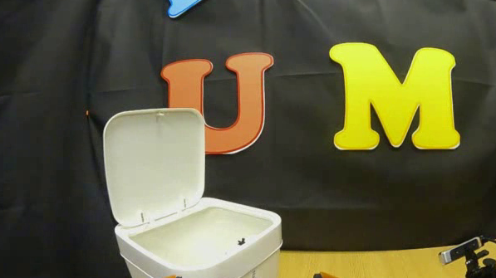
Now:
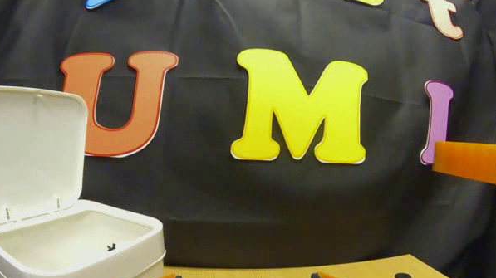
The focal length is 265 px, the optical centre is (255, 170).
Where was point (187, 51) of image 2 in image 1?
[279, 50]
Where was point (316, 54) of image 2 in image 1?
[402, 42]
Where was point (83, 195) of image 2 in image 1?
[205, 193]
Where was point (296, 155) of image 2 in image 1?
[395, 143]
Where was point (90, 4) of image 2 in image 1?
[172, 13]
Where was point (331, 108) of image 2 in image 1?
[424, 95]
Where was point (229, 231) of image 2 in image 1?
[336, 216]
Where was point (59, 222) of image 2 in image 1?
[186, 220]
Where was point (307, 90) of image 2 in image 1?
[400, 80]
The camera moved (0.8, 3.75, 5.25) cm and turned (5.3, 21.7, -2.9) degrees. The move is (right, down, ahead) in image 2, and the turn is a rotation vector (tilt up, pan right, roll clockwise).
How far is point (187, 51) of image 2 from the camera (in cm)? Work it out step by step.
Match in image 1: (279, 50)
Lens distortion: too large to triangulate
Estimated depth ≈ 57.7 cm
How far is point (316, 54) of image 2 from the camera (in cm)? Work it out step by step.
Match in image 1: (402, 42)
Lens distortion: too large to triangulate
Estimated depth ≈ 61.0 cm
